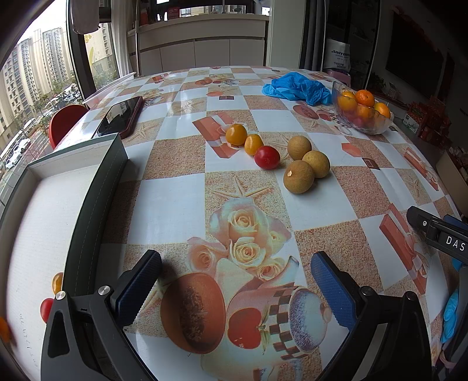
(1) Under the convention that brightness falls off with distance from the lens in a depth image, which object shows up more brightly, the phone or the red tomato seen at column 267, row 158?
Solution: the red tomato
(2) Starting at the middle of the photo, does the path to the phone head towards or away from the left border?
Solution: towards
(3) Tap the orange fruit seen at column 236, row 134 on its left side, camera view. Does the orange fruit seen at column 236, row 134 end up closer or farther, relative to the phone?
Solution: farther
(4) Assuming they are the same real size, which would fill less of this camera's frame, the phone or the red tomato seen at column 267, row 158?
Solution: the phone
